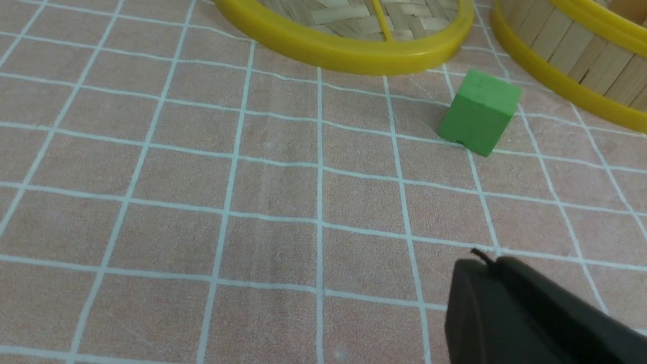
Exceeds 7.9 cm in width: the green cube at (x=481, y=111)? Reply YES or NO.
NO
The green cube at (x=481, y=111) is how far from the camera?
About 30.7 cm
